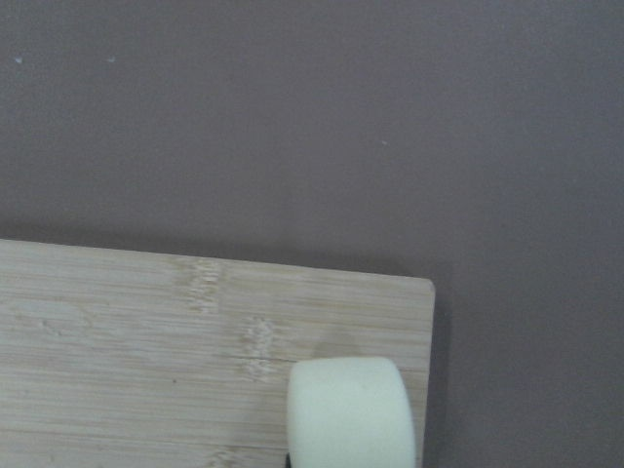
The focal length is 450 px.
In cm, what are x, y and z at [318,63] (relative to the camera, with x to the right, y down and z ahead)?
(0.2, -7.2, 18.8)

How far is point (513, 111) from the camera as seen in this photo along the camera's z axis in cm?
19.2

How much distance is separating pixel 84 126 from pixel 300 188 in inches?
3.52

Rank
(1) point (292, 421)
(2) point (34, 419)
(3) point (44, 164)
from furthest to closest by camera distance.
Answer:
(3) point (44, 164) → (2) point (34, 419) → (1) point (292, 421)

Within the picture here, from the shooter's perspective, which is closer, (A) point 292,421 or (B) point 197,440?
(A) point 292,421

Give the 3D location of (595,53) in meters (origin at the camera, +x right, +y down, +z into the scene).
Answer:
(0.123, -0.080, 0.197)

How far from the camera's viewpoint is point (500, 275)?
0.615ft

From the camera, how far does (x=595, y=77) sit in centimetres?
19.6

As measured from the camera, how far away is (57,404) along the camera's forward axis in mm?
154

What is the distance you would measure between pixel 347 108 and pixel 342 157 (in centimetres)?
2.1

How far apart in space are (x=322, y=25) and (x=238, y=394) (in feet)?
0.490

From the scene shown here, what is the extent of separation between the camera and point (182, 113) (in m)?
0.183

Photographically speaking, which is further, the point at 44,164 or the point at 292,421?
the point at 44,164

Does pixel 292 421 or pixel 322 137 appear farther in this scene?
pixel 322 137

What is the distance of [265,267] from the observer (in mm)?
163

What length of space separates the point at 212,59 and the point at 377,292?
0.115m

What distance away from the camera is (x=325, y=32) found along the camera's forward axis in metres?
0.189

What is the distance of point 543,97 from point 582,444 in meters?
0.146

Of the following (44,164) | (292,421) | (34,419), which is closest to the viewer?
(292,421)

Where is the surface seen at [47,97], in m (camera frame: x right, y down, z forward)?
(-0.105, -0.056, 0.180)

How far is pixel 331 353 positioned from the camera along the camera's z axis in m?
0.162

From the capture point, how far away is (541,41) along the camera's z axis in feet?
0.640

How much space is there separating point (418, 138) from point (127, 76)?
0.121 meters
